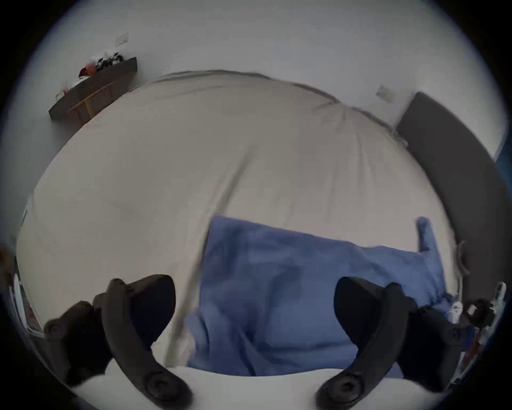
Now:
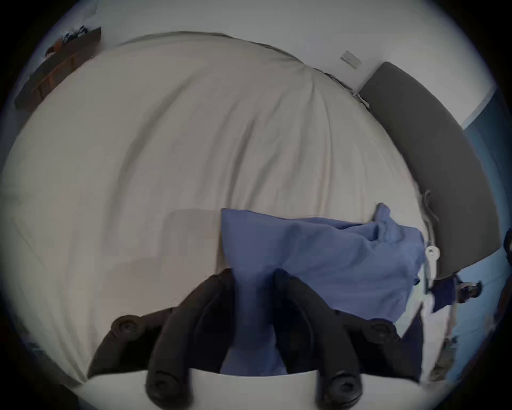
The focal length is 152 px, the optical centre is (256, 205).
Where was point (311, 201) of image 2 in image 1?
hidden
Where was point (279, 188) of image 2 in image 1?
hidden
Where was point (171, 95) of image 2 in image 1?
[232, 196]
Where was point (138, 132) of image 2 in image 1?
[205, 255]
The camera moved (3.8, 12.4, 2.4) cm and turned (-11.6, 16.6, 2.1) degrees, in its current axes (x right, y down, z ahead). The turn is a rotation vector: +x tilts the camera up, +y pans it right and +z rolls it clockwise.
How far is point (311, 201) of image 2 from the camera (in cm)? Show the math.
Same point in image 1: hidden, so can't triangulate
Depth ≈ 18.0 cm
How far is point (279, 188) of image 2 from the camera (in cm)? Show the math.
Same point in image 1: hidden, so can't triangulate
Depth ≈ 17.3 cm
